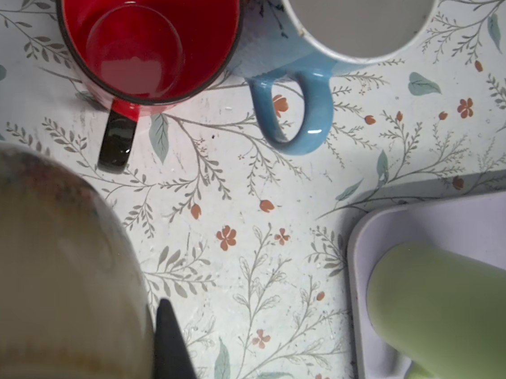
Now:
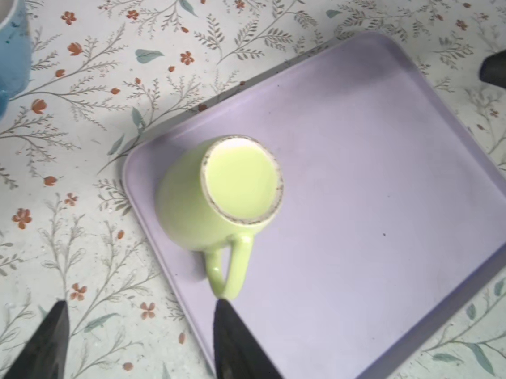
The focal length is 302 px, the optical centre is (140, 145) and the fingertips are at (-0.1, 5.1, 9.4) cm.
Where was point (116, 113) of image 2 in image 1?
[361, 150]
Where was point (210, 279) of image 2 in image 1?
out of view
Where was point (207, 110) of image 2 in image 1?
[468, 193]
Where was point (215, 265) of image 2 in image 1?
out of view
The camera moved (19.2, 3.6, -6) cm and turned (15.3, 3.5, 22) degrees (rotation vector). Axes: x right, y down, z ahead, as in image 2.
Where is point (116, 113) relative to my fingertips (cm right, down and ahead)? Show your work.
Same point in image 1: (361, 150)
Lens distortion: small
Without the rotation = (361, 150) rotated by (-15.3, -3.5, -22) degrees = (336, 150)
Shift in x = 336 - 116 = 220 px
Pixels from centre = 336 - 140 = 196 px
Depth = (focal length × move right - pixels from centre × move ahead) / shift = (302 × 19.2 - 196 × (-6)) / 220 = (5798.4 - (-1176)) / 220 = 6974.4 / 220 = 31.7 cm
Right of the camera ≈ -2.5 cm
Down from the camera ≈ -3.2 cm
Offset = (right, down, depth) - fingertips = (-2.5, -3.2, 31.7) - (-0.1, 5.1, 9.4) = (-2.4, -8.3, 22.3) cm
Between the fingers? no
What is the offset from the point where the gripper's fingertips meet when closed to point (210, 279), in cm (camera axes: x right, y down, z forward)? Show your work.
Same point in image 1: out of view, so can't triangulate
Estimated depth ≈ 26.0 cm
Right of the camera ≈ 6.0 cm
Down from the camera ≈ 10.8 cm
Offset = (right, down, depth) - fingertips = (6.0, 10.8, 26.0) - (-0.1, 5.1, 9.4) = (6.1, 5.7, 16.6) cm
Between the fingers? no
